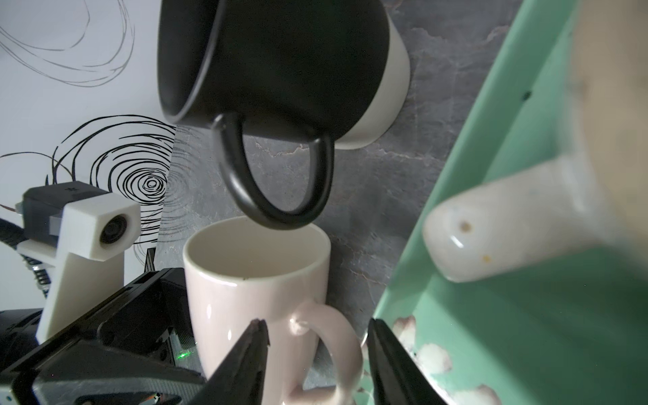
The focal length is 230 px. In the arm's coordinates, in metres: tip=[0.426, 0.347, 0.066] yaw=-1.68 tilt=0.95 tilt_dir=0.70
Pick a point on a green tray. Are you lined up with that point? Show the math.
Green tray: pixel (541, 332)
Spot straight below the gripper: (320, 328)
Offset right in the image: about 0.068 m
Offset up in the image: about 0.003 m
Image right, in the arm's axes = (cos(yaw), sin(yaw)) = (cos(-1.68), sin(-1.68)) = (-0.109, -0.994)
Image up, in the arm's axes = (-sin(yaw), cos(yaw)) = (0.994, -0.109)
Move = offset right * image right + offset up * image up = 0.068 * (-0.109, -0.994) + 0.003 * (0.994, -0.109) = (-0.004, -0.068) m
Target = tip + move = (0.426, 0.347) + (-0.004, -0.068) = (0.422, 0.279) m
Distance to move = sqrt((-0.004)^2 + (-0.068)^2) = 0.068 m
Lined up (within 0.02 m)? 0.068 >= 0.02, so no
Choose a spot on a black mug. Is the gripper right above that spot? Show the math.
Black mug: pixel (295, 71)
Spot straight below the gripper: (320, 328)
Offset right in the image: about 0.022 m (measured in the arm's xy plane; from this camera angle, the point appears left of the landing spot)
Offset up in the image: about 0.085 m
Image right, in the arm's axes = (cos(yaw), sin(yaw)) = (cos(-1.68), sin(-1.68)) = (-0.109, -0.994)
Image up, in the arm's axes = (-sin(yaw), cos(yaw)) = (0.994, -0.109)
Move = offset right * image right + offset up * image up = 0.022 * (-0.109, -0.994) + 0.085 * (0.994, -0.109) = (0.082, -0.031) m
Target = tip + move = (0.426, 0.347) + (0.082, -0.031) = (0.508, 0.316) m
Distance to move = sqrt(0.082^2 + (-0.031)^2) = 0.088 m
Lined up (within 0.02 m)? 0.088 >= 0.02, so no
